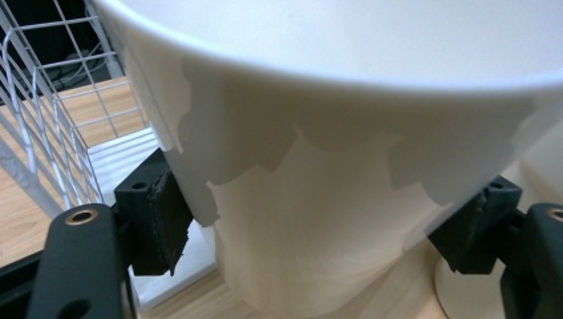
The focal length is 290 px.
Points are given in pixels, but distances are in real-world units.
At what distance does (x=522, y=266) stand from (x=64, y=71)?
2134 millimetres

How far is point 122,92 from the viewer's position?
1.094 feet

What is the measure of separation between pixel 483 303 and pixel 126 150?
0.872ft

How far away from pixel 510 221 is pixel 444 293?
119mm

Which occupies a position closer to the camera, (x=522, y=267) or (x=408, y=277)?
(x=522, y=267)

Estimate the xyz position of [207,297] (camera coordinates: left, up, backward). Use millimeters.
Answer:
(45, -83, -173)

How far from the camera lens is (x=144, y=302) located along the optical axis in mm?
158

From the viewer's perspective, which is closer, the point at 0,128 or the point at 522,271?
the point at 522,271

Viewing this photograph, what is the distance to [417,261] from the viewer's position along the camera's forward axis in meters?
0.20

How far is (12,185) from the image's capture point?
0.23 metres

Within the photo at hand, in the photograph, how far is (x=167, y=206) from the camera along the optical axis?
7.7cm

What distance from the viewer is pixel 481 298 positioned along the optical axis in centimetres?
14.3

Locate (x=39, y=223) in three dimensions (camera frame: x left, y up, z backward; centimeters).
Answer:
(17.4, -4.6, -20.5)

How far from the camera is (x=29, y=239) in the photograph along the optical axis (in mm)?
196

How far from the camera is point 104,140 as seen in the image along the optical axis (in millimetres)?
269

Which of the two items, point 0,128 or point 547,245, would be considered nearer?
point 547,245

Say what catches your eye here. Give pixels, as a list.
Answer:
- cup (345, 165)

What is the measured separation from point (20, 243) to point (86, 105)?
16.8 cm
